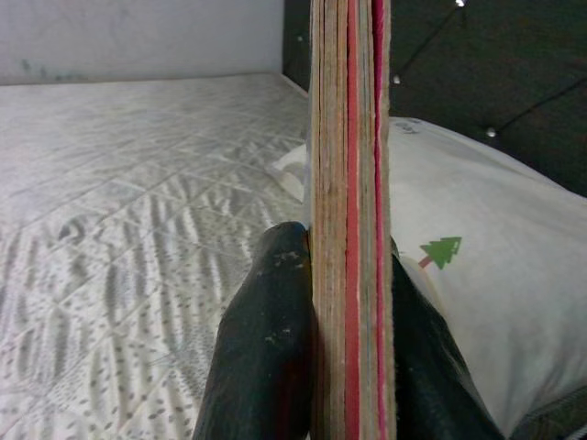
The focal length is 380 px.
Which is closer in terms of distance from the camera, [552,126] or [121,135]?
[552,126]

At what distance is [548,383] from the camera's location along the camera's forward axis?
0.369 m

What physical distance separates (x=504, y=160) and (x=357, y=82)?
59.6 cm

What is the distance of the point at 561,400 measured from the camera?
1.303 ft

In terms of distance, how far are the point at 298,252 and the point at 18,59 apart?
4.679ft

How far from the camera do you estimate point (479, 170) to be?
0.531 meters

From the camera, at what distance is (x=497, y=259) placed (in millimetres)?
426

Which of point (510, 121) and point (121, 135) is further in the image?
point (121, 135)

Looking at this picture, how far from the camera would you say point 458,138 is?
24.75 inches

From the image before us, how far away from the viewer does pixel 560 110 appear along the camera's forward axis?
55.1cm

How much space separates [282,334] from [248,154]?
851mm

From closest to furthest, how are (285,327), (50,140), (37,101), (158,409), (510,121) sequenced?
(285,327) → (158,409) → (510,121) → (50,140) → (37,101)

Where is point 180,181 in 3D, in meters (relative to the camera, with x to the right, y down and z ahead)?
(-0.241, -0.078, 0.769)

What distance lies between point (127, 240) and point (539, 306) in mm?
584

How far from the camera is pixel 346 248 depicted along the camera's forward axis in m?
0.069

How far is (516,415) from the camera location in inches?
14.14

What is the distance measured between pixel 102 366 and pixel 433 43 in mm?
786

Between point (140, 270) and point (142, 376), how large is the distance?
179mm

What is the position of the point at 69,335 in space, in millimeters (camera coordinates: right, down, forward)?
(-284, 145, 462)

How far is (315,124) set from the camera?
78 mm

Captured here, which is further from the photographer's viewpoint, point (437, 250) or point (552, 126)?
point (552, 126)

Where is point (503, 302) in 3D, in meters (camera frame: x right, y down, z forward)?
(0.220, 0.088, 0.396)

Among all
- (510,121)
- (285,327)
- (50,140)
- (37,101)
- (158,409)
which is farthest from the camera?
(37,101)
